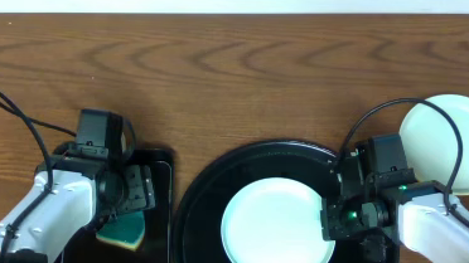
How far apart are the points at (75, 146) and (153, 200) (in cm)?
17.2
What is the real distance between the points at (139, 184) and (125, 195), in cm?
2.8
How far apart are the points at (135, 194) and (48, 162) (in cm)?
19.4
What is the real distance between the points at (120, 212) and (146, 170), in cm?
7.6
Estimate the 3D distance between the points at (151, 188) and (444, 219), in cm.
42.1
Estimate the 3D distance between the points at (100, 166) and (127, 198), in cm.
17.5
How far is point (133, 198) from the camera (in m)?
0.838
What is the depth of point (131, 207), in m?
0.838
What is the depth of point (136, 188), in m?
0.838
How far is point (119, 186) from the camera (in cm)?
79.0
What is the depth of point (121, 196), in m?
0.809
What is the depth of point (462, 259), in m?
0.541
